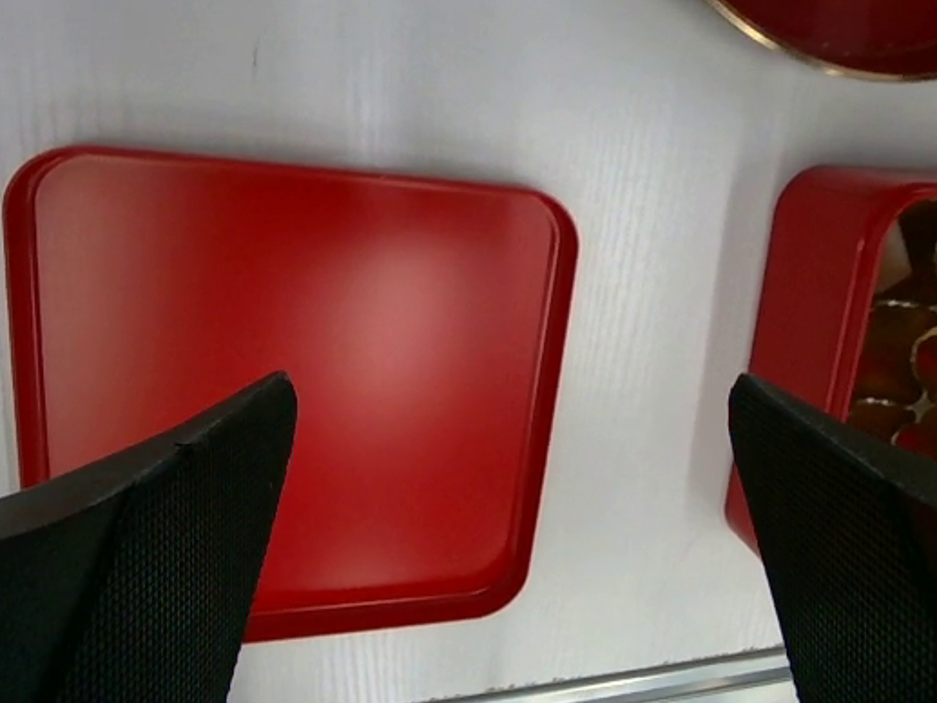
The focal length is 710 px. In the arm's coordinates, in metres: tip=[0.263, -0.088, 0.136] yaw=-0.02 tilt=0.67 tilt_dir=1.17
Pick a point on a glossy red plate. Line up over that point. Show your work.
Glossy red plate: at (173, 278)
Where the gripper would land: (418, 271)
Error right in the picture ≈ -0.083 m
Error up in the picture ≈ 0.002 m
Picture right, in the arm's axes = (cos(yaw), sin(yaw)) = (cos(-0.02), sin(-0.02)) = (1.000, -0.020)
Picture up, in the arm's axes = (-sin(yaw), cos(yaw)) = (0.020, 1.000)
Move = error right × picture right + error up × picture up = -0.083 × (1.000, -0.020) + 0.002 × (0.020, 1.000) = (-0.083, 0.004) m
Goal = tip + move = (0.263, -0.088) + (-0.083, 0.004) = (0.180, -0.084) m
Length of the move = √((-0.083)² + 0.004²) = 0.083 m
Lined up already (within 0.02 m)? 0.083 ≥ 0.02, so no
